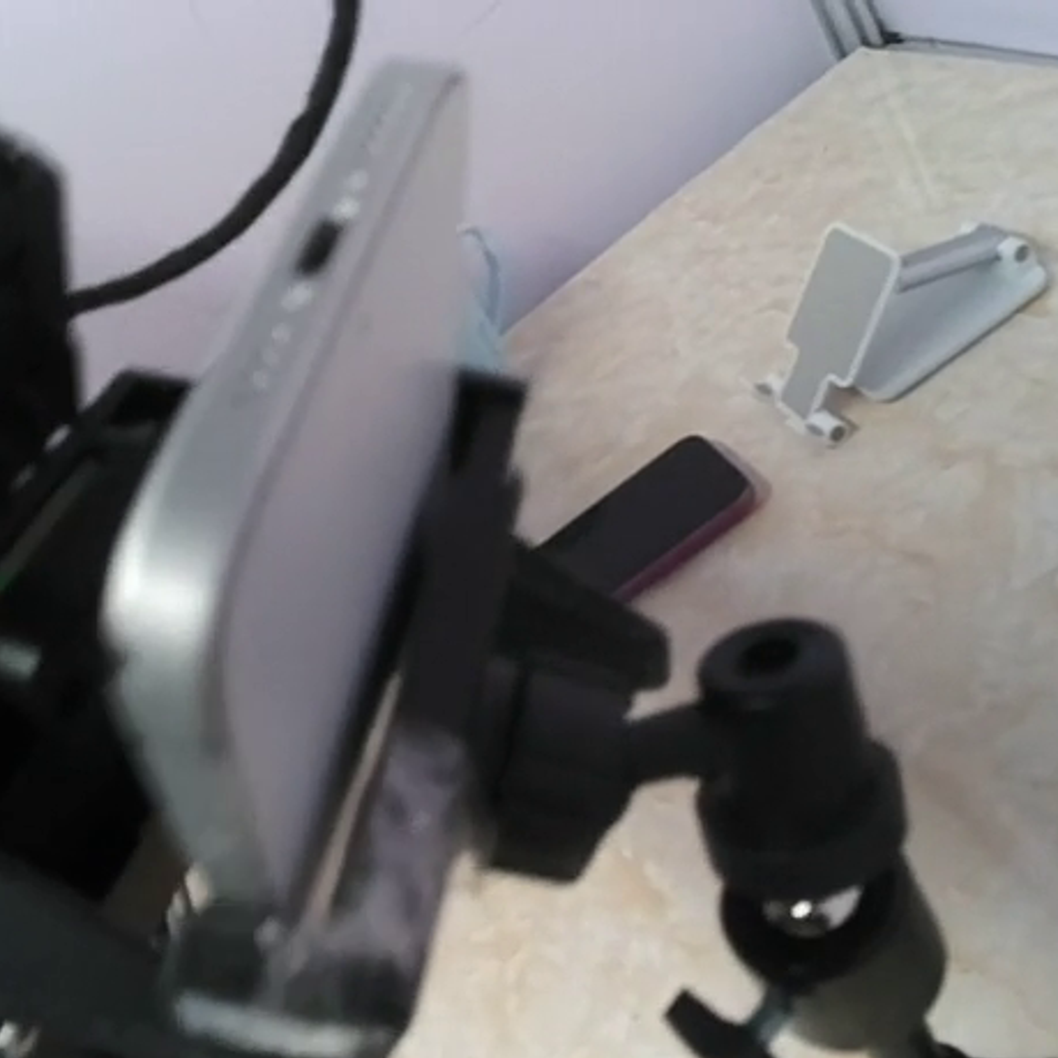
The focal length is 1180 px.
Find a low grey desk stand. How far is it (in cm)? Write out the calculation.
Pixel: (923, 323)
Endpoints: (759, 391), (986, 224)
Span in pixels = √((986 − 759)² + (391 − 224)²) = 282 px
Real span ≈ 14.3 cm
Depth = focal length × real span / span in pixels = 1180 × 14.3 / 282 = 59.8 cm
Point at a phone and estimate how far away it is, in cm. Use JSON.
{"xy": [692, 494], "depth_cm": 56.0}
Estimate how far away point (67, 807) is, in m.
0.16
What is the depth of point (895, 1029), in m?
0.15
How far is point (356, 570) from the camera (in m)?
0.12
